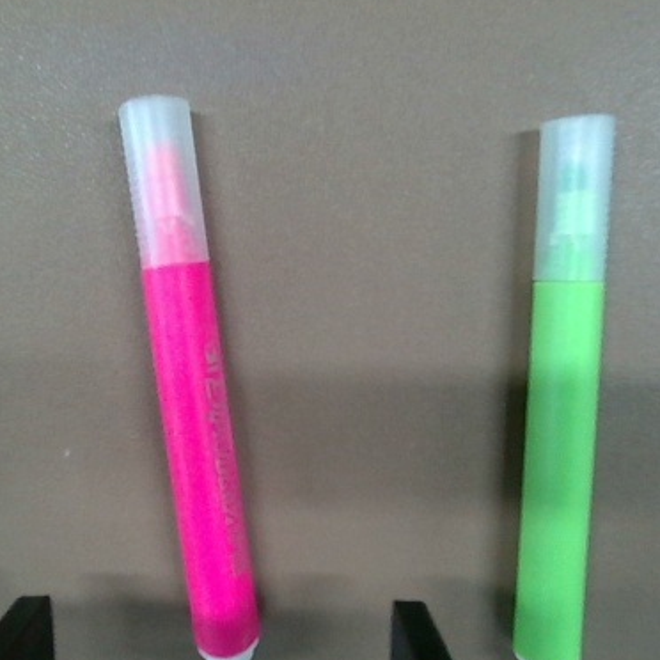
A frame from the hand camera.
(1) What's the left/right, up/down, in/out move that gets the jaws onto the pink pen at (153, 121)?
Solution: The pink pen at (153, 121) is 15 mm left, 115 mm up and 6 mm back.
(2) In the gripper frame, what is the left/right and up/down move toward the green pen at (575, 169)?
Solution: Move 76 mm right and 106 mm up.
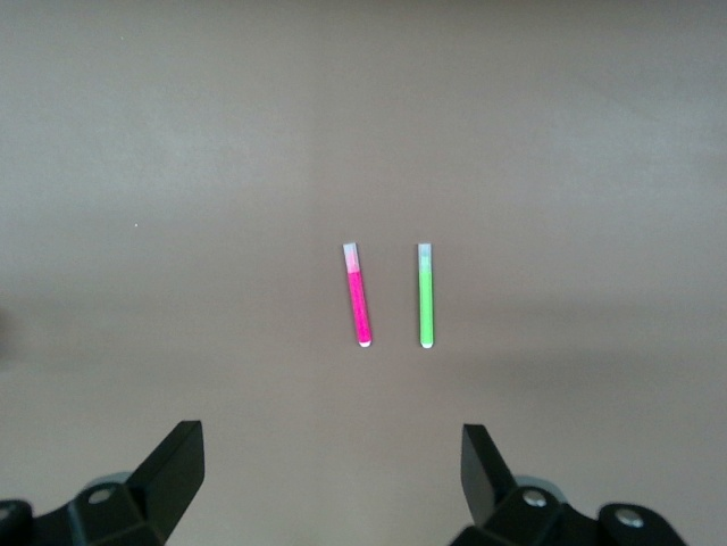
(3) What's the left/right, up/down, in/out move that gets the jaws onto the green pen at (425, 247)?
Solution: The green pen at (425, 247) is 88 mm right, 49 mm up and 389 mm forward.
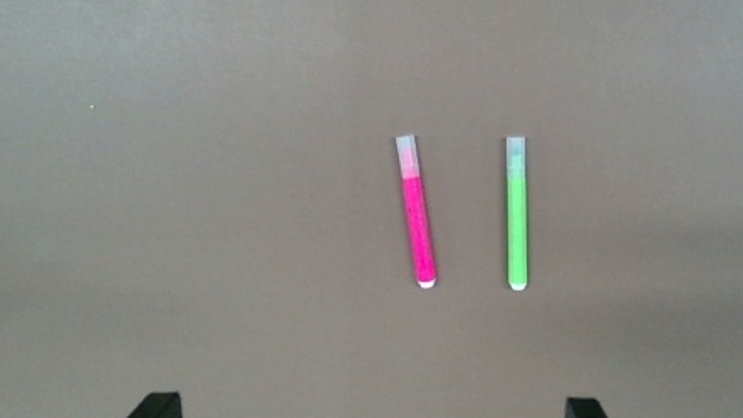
(4) What's the left/right, up/down, in/out move that gets the jaws onto the pink pen at (406, 145)?
Solution: The pink pen at (406, 145) is 0 mm right, 42 mm up and 393 mm forward.
